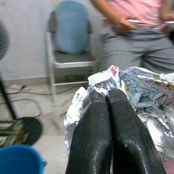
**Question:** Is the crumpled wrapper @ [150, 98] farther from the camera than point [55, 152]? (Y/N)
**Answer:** N

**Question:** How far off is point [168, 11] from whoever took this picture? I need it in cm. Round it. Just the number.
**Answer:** 81

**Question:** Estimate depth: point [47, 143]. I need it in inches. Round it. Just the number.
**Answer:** 39

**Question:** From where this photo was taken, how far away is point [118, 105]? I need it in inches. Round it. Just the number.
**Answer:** 3

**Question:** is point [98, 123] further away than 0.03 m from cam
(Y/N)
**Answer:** Y

